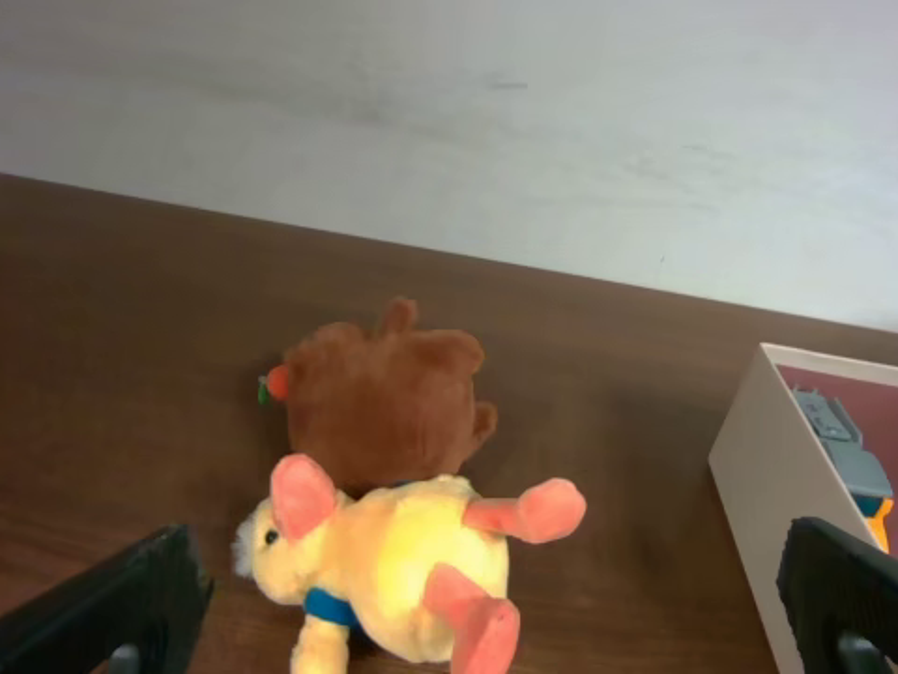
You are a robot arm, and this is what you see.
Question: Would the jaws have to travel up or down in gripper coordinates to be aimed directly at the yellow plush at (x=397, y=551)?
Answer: down

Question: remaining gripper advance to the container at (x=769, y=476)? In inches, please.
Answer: about 7.4 in

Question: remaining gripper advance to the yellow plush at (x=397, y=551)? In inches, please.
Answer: about 3.7 in

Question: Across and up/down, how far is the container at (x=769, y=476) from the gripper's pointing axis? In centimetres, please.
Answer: right: 14.6 cm; down: 13.8 cm

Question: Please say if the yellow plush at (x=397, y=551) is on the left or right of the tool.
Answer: left

